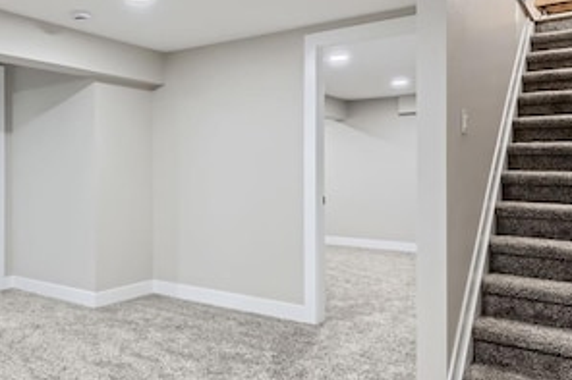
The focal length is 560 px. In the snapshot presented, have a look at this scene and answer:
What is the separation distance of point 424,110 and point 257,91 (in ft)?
6.63

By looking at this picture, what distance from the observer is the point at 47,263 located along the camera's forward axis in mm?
4727

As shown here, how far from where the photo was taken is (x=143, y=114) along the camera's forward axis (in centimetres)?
496

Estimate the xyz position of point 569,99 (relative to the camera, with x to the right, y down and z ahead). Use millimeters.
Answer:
(1831, -622, 4363)

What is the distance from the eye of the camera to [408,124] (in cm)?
851

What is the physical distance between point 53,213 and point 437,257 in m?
3.30

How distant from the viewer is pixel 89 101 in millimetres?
4434

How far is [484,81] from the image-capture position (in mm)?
3537

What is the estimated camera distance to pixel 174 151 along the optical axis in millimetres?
4961

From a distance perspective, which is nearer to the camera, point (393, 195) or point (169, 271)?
point (169, 271)

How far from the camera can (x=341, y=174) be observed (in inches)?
355

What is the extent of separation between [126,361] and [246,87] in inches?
93.7

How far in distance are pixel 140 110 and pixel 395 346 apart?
2.80 meters

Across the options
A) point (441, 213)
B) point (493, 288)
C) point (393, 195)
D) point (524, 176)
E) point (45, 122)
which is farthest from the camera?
point (393, 195)

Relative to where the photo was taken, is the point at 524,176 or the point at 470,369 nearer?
the point at 470,369

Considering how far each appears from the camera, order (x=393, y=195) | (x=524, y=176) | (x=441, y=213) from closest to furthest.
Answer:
(x=441, y=213) < (x=524, y=176) < (x=393, y=195)

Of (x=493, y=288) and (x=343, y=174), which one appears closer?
(x=493, y=288)

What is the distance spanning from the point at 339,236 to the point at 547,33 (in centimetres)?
455

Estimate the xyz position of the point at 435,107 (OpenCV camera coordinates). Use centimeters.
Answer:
(63, -37, 274)

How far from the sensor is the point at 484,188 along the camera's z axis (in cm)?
355

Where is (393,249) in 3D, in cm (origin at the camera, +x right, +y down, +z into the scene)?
(140, 84, 856)

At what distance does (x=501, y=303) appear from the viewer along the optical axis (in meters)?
3.29

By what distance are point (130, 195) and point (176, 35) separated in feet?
4.77
